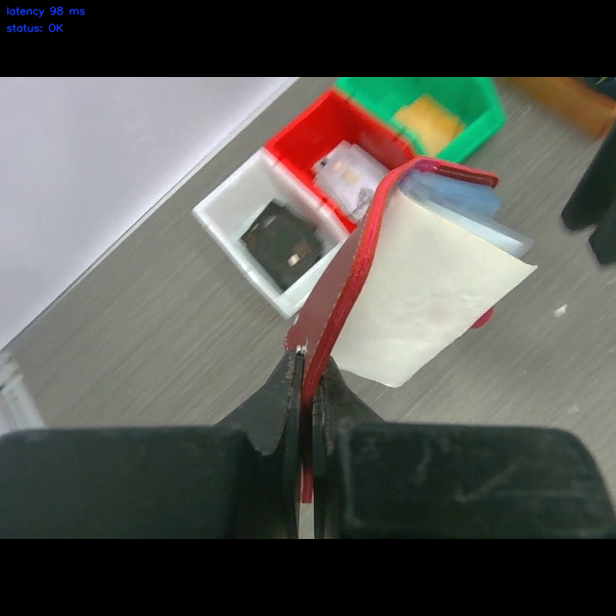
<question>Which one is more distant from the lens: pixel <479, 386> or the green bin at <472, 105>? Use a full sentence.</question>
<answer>Out of pixel <479, 386> and the green bin at <472, 105>, the one further from the camera is the green bin at <472, 105>.</answer>
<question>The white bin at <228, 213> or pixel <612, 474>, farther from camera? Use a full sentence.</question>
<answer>Of the white bin at <228, 213> and pixel <612, 474>, the one sitting further away is the white bin at <228, 213>.</answer>
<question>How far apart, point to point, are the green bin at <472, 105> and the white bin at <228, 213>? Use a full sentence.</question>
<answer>Measured point to point, the green bin at <472, 105> and the white bin at <228, 213> are 33.9 cm apart.</answer>
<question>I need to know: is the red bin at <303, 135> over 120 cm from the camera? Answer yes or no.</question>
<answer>no</answer>
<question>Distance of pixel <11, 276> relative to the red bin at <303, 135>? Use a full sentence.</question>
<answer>The 3D distance between the red bin at <303, 135> and pixel <11, 276> comes to 45.9 cm.</answer>
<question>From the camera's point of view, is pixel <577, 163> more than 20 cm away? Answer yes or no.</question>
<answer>yes</answer>
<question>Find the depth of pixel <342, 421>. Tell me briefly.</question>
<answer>Pixel <342, 421> is at a depth of 8.3 cm.</answer>
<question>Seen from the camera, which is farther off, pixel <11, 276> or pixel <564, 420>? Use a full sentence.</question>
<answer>Out of pixel <11, 276> and pixel <564, 420>, the one further from the camera is pixel <11, 276>.</answer>
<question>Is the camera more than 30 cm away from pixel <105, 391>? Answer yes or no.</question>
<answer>yes</answer>
